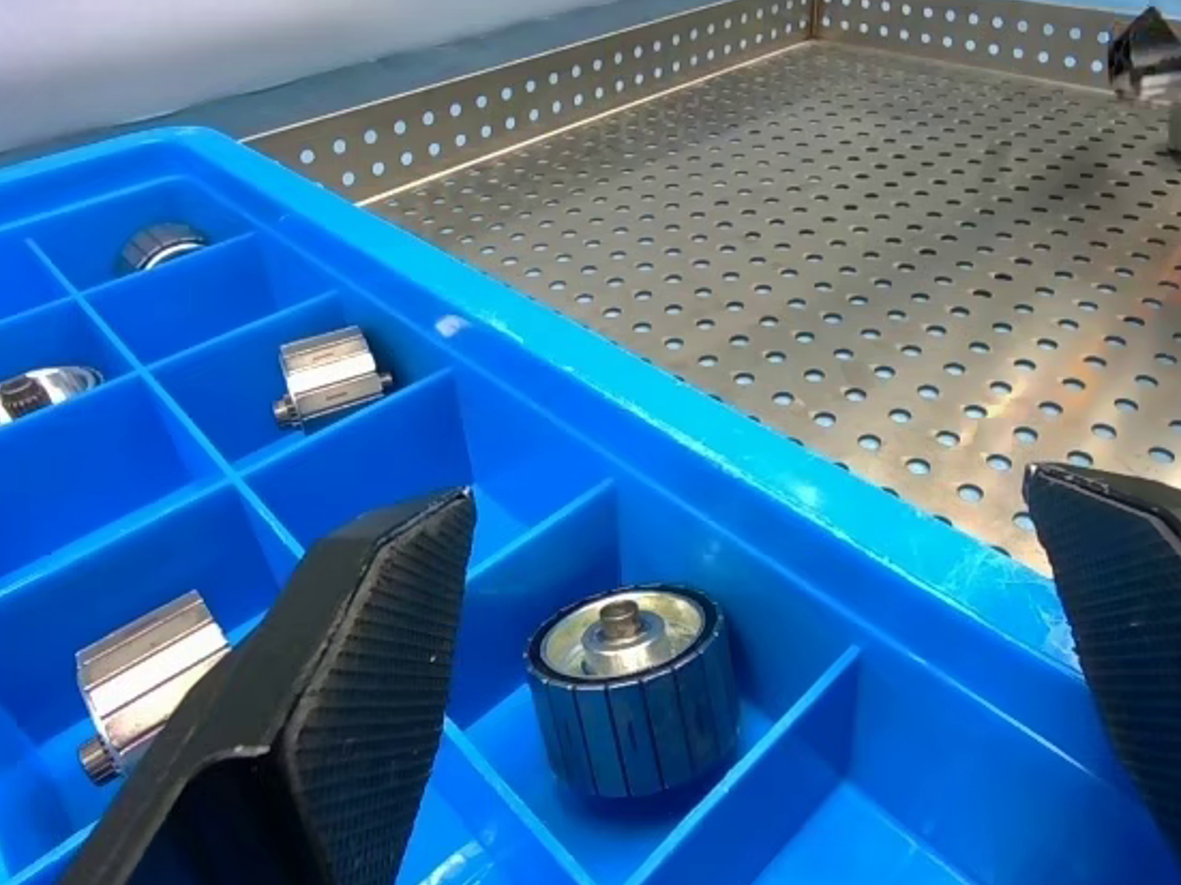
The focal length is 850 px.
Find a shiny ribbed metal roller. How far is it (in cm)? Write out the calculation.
Position in the image: (629, 667)
Endpoints: (617, 591), (649, 794)
Size in the image = √((649 - 617)² + (794 - 591)²) = 206 px
Physical size ≈ 3.5 cm
Distance from the camera = focal length · physical size / size in the image = 850 · 3.5 / 206 = 14.4 cm
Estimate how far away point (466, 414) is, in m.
0.20
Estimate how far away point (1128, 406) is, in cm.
26.3
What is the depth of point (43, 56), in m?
0.46
